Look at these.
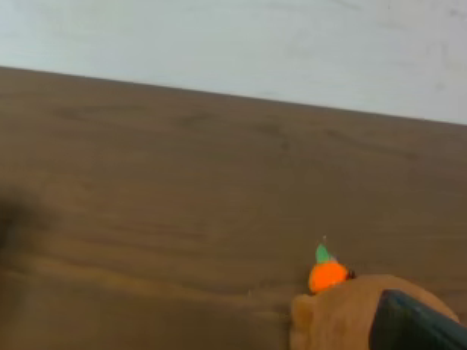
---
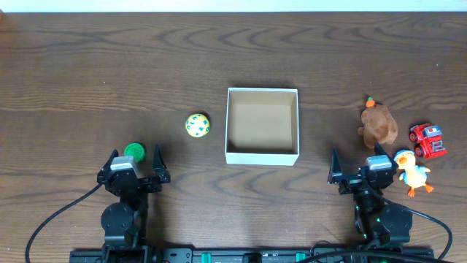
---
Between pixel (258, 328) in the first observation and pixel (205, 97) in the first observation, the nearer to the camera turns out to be pixel (258, 328) in the first observation.
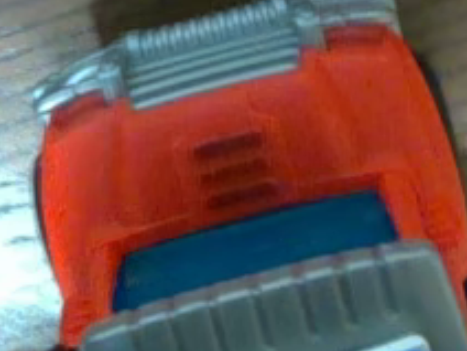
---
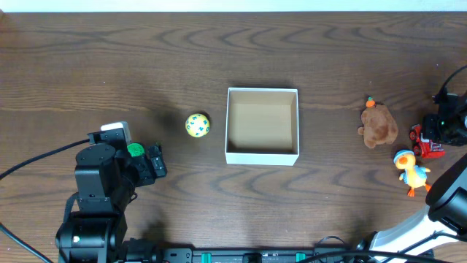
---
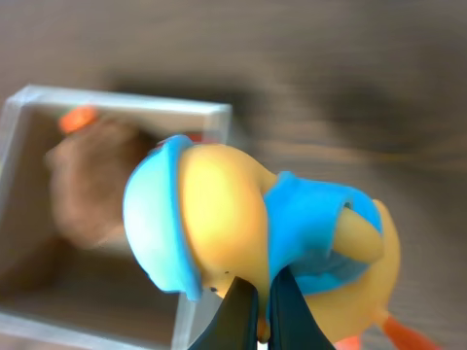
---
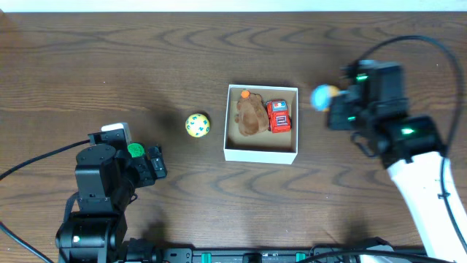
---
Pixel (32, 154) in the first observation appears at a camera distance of 426mm.
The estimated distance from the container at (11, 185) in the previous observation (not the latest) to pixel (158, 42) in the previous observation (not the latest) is 220mm.
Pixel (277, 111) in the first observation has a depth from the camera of 597mm.
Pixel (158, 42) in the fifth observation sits 384mm from the camera.
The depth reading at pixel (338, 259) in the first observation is 396mm.
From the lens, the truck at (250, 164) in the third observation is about 92mm away.
